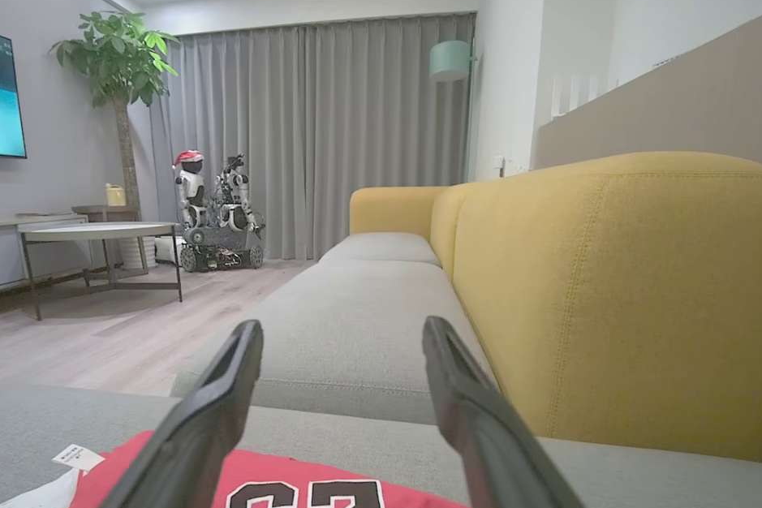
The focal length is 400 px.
Prompt: in the picture, is the yellow sofa backrest at pixel (634, 273) down or up relative to the pale teal shade at pixel (450, 53)?
Response: down

Prompt: Quick check: is the pale teal shade at pixel (450, 53) more than 0.5 metres wide?
Response: No

Prompt: If the gripper picked up the pale teal shade at pixel (450, 53), would it bring it closer to the camera or farther from the camera to place it at the yellow sofa backrest at pixel (634, 273)?
Response: closer

